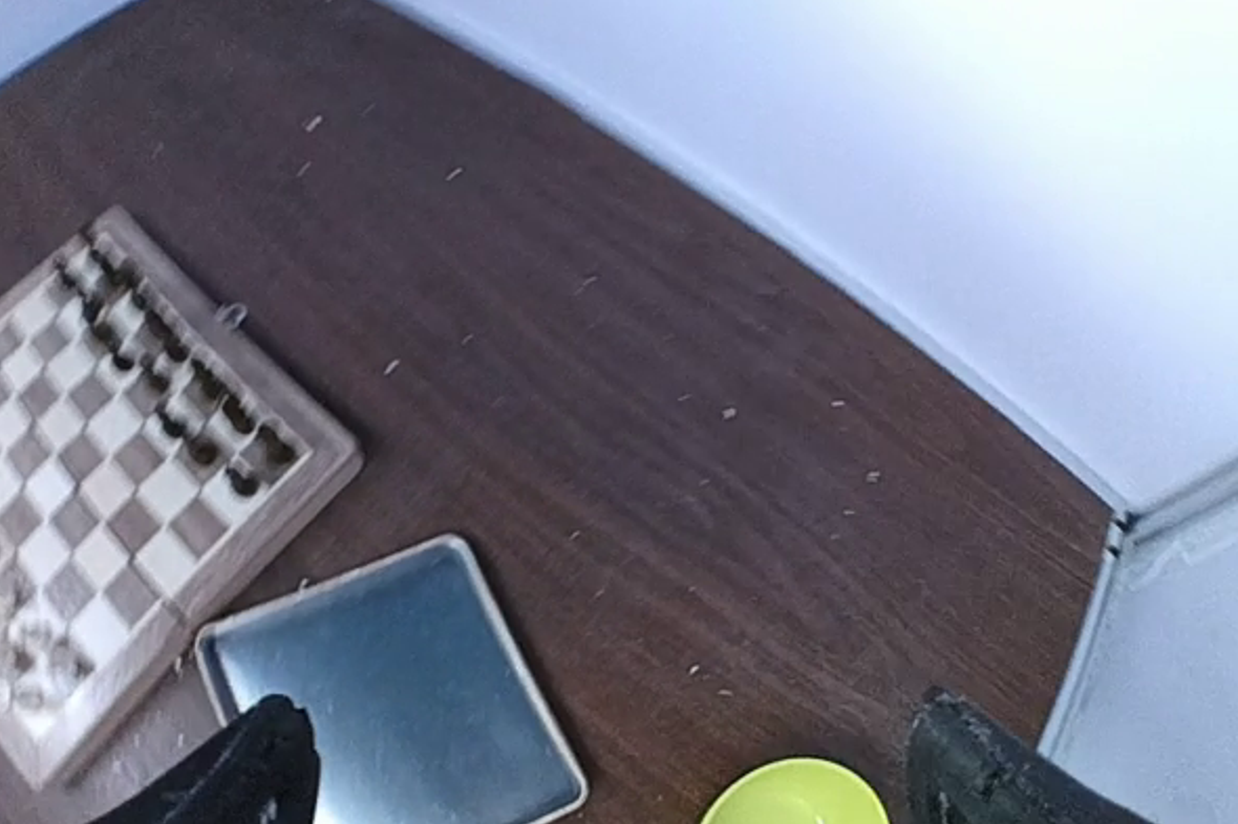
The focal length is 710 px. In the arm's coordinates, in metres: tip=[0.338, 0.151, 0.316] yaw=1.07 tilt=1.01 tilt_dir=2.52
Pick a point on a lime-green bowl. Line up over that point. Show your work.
Lime-green bowl: pixel (802, 812)
Where the gripper would land: (508, 769)
Gap right in the picture ≈ 0.162 m
Gap up in the picture ≈ -0.033 m
Picture right, in the arm's axes = (cos(yaw), sin(yaw)) = (cos(1.07), sin(1.07)) = (0.480, 0.877)
Picture up, in the arm's axes = (-sin(yaw), cos(yaw)) = (-0.877, 0.480)
Move = gap right · picture right + gap up · picture up = 0.162 · (0.480, 0.877) + (-0.033) · (-0.877, 0.480) = (0.107, 0.126) m
Goal = tip + move = (0.338, 0.151) + (0.107, 0.126) = (0.445, 0.277) m
Distance to move = √(0.107² + 0.126²) = 0.165 m
Lined up already (within 0.02 m)? 0.165 ≥ 0.02, so no
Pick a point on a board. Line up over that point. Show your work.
Board: pixel (120, 460)
Where the gripper would land: (508, 769)
Gap right in the picture ≈ -0.243 m
Gap up in the picture ≈ 0.148 m
Picture right, in the arm's axes = (cos(yaw), sin(yaw)) = (cos(1.07), sin(1.07)) = (0.480, 0.877)
Picture up, in the arm's axes = (-sin(yaw), cos(yaw)) = (-0.877, 0.480)
Move = gap right · picture right + gap up · picture up = -0.243 · (0.480, 0.877) + 0.148 · (-0.877, 0.480) = (-0.246, -0.142) m
Goal = tip + move = (0.338, 0.151) + (-0.246, -0.142) = (0.092, 0.009) m
Distance to move = √((-0.246)² + (-0.142)²) = 0.284 m
Lined up already (within 0.02 m)? 0.284 ≥ 0.02, so no
